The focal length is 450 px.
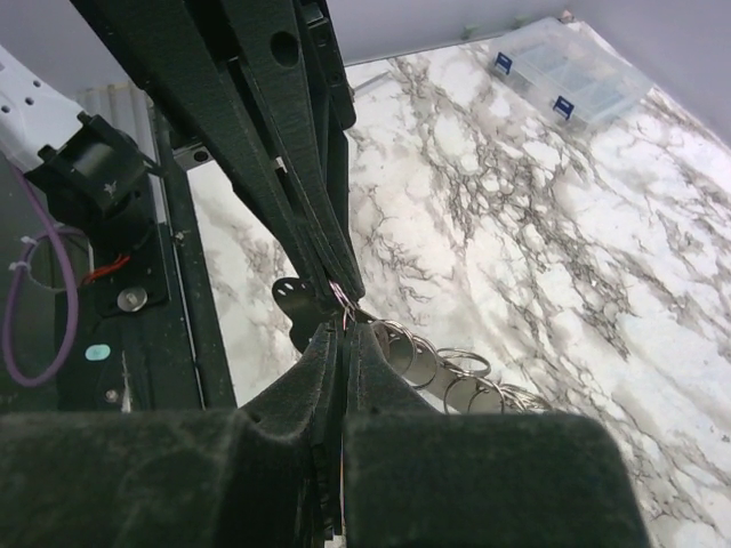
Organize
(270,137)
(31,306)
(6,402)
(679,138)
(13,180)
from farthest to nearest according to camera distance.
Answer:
(679,138), (13,180), (31,306), (6,402), (270,137)

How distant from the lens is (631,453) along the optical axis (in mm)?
401

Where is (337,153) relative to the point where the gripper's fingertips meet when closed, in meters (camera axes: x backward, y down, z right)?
(-0.035, -0.070, -0.007)

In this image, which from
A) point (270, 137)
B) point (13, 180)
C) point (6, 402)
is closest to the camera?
point (270, 137)

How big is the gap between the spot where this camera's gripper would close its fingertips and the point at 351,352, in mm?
36

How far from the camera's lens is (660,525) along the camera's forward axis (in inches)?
14.64

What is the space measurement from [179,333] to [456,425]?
0.468m

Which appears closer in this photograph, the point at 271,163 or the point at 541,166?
the point at 271,163

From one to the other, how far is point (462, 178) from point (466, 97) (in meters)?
0.166

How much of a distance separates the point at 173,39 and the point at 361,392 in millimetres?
108

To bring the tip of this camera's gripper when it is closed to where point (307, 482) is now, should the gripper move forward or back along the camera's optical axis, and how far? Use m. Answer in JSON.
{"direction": "back", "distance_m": 0.094}

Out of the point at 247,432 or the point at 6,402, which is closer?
the point at 247,432

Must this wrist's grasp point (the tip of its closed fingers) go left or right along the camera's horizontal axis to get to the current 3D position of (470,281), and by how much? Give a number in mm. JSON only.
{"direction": "right", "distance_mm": 117}

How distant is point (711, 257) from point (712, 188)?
11.8 cm

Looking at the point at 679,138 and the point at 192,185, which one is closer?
the point at 192,185

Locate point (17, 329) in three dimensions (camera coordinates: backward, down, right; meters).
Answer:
(-0.447, 0.053, -0.355)

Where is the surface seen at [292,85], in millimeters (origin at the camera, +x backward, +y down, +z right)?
(-132, -57, -22)

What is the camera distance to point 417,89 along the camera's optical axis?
26.18 inches

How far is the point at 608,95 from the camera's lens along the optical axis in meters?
0.608

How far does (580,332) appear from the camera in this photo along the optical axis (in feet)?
1.520

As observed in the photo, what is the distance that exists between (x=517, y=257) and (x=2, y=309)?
55.5 centimetres

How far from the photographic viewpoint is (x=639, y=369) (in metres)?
0.444

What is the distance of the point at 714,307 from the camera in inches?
18.98

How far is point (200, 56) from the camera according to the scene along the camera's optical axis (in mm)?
125

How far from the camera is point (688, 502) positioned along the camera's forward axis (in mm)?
381

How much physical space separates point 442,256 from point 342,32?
43.1cm

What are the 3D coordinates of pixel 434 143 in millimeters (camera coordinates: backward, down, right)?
(-605, -181, 89)
